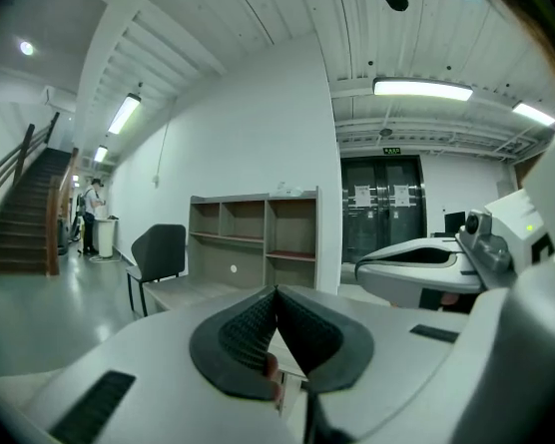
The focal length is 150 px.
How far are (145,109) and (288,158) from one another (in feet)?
8.63

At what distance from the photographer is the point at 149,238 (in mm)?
788

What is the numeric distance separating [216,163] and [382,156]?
3.47 meters

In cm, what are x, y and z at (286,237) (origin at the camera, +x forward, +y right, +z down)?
(82.4, 5.2, 8.8)

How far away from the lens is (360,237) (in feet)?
9.89

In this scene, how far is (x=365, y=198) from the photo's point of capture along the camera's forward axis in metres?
2.97

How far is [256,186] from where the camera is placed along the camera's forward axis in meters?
0.92

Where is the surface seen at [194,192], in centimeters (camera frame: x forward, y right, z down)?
(116.0, -70.8, -24.9)

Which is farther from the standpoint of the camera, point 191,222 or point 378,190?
point 378,190

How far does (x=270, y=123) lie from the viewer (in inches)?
34.71

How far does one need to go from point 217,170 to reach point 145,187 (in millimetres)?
1482

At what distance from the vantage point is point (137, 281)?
33.14 inches

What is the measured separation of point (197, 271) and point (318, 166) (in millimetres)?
1101

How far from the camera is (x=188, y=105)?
1.31 meters

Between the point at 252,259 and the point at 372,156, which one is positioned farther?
the point at 372,156

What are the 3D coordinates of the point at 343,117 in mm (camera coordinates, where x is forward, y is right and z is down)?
(1997, 1085, -1666)

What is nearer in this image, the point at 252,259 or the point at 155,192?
the point at 252,259

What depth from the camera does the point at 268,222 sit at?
0.75 m

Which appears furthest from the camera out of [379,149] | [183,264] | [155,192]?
[379,149]

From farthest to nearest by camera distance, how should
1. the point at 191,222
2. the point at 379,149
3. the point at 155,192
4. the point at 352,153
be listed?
1. the point at 352,153
2. the point at 379,149
3. the point at 155,192
4. the point at 191,222

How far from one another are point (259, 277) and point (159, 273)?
0.73 m

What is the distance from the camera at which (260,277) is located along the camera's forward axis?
887 mm

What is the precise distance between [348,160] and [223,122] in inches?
116.73
